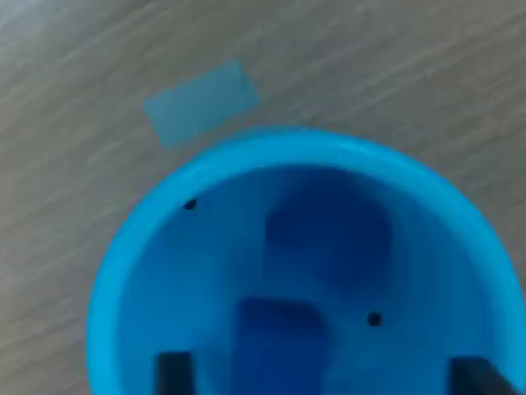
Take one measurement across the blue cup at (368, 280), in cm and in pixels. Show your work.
Actual size ≈ 9.3 cm
Opposite edges: (97, 280), (517, 280)
Apparent size = 517 − 97 = 420 px
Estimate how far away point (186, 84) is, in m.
0.25
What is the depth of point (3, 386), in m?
0.27
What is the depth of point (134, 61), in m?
0.25
